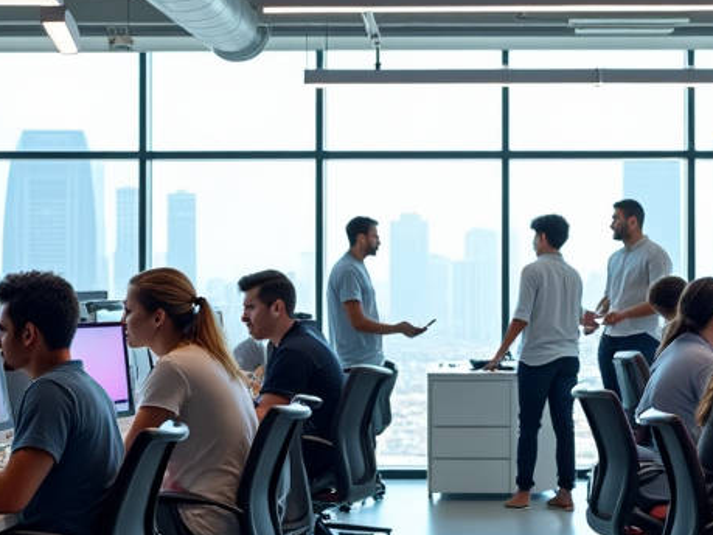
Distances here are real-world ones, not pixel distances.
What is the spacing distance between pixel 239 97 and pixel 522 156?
224 centimetres

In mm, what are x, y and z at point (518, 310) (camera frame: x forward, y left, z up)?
(8299, -979, -259)

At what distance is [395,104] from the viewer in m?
10.6

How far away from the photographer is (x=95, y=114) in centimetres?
1091

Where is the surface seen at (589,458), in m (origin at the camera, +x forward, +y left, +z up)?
(10.32, -1.76, -1.44)

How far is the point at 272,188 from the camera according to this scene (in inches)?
423

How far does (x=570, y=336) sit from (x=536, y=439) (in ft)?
2.20

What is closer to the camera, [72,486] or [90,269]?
[72,486]

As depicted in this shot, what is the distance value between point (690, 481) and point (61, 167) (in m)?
7.99

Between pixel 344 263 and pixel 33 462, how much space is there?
499cm

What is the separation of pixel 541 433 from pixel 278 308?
3518 mm

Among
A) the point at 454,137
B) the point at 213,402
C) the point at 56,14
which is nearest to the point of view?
the point at 213,402

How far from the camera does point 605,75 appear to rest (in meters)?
9.17

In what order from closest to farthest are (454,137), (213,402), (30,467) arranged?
(30,467) → (213,402) → (454,137)

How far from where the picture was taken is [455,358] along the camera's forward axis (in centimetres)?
1046

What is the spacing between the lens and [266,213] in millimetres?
10768

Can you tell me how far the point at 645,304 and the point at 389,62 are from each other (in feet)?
12.5

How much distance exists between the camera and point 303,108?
1071cm

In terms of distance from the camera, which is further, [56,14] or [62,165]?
[62,165]

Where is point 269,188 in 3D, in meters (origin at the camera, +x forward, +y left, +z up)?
(10.75, 0.67, 0.61)

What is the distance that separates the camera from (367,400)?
20.0 ft

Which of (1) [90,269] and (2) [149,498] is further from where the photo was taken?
(1) [90,269]

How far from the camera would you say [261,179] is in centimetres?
1076
